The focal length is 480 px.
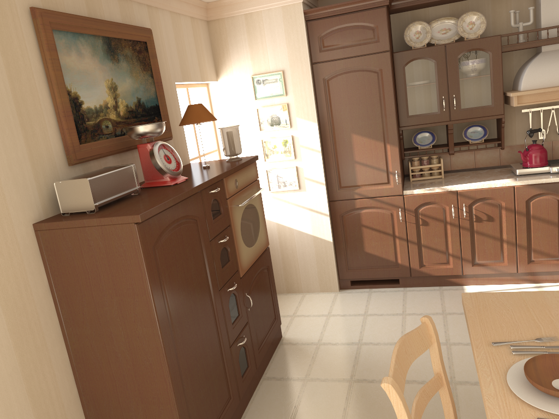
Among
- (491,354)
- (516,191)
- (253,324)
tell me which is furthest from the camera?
(516,191)

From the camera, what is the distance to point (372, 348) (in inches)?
127

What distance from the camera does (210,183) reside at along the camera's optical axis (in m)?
2.49

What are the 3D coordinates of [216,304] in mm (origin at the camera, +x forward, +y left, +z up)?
(2498, 323, -489)

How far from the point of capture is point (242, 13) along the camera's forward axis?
149 inches

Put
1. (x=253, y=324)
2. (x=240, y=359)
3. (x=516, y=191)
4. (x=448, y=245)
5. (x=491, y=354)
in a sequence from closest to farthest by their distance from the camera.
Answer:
(x=491, y=354) < (x=240, y=359) < (x=253, y=324) < (x=516, y=191) < (x=448, y=245)

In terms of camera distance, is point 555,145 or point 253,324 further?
point 555,145

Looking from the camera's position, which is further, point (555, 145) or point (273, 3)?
point (555, 145)

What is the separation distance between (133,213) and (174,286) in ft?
1.32

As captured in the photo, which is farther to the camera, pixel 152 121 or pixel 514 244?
pixel 514 244

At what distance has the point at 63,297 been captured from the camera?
2.05 m

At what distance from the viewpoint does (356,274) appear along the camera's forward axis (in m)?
4.15

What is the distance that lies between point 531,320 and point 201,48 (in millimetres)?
2975

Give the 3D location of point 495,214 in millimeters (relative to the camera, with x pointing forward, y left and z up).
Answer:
(3730, -1668, -40)

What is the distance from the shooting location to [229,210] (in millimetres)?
2755

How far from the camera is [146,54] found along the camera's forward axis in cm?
290

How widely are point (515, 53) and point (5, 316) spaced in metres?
4.00

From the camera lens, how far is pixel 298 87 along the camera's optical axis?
3830 millimetres

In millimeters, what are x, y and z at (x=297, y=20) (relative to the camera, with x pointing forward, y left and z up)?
(3704, -136, 1447)

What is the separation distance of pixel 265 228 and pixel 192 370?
1.32 m

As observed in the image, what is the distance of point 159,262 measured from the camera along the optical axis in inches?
79.1

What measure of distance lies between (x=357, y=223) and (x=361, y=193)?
0.26 m

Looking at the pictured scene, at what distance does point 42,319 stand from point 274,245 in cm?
243
